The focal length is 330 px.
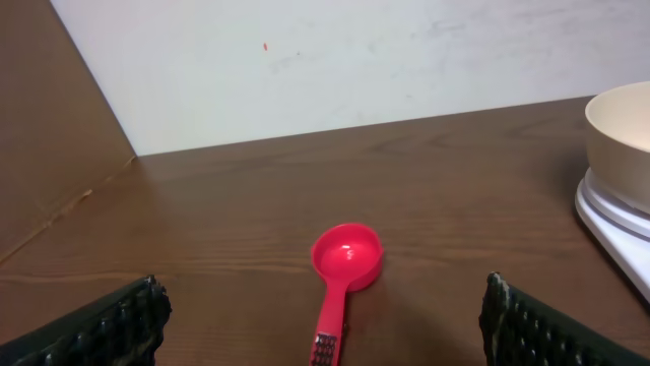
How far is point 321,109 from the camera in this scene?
606mm

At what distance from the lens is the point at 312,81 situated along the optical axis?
0.582 m

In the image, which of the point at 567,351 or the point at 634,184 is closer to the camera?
the point at 567,351

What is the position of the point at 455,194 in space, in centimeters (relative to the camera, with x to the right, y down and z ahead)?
(14.9, 1.3, 38.7)

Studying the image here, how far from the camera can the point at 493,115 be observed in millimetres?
544

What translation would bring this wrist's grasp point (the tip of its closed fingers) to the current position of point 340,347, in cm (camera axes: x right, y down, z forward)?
(1.1, 9.3, 15.9)

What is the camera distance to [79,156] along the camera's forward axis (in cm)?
58.2

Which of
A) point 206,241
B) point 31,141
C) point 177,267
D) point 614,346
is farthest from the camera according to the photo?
point 31,141

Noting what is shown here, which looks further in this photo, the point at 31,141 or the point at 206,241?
the point at 31,141

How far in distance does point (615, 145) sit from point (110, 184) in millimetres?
725

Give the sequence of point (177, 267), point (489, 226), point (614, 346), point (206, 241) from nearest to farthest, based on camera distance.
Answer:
point (614, 346), point (489, 226), point (177, 267), point (206, 241)

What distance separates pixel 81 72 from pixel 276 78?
1.191ft

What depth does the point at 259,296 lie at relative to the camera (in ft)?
1.031

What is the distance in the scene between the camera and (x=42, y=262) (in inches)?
17.13

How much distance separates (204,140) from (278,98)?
189 mm

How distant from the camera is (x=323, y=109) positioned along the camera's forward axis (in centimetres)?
60.6

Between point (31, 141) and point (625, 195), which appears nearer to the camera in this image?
point (625, 195)

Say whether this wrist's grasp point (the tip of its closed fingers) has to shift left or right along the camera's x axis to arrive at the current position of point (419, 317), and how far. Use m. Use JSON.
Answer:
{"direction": "right", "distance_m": 0.074}

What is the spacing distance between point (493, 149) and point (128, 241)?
1.672 feet

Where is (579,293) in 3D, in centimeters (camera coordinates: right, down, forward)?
(19.5, 8.5, 25.3)

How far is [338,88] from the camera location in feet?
1.911

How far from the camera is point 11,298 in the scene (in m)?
0.382

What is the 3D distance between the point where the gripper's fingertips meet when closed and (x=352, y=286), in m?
0.198

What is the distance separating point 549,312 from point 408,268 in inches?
9.44

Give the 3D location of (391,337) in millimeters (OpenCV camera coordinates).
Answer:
(49, 118, 253)

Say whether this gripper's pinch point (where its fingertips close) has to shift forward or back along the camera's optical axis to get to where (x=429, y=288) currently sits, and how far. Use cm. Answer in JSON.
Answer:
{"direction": "forward", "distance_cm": 19.0}

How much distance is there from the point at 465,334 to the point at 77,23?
29.53 inches
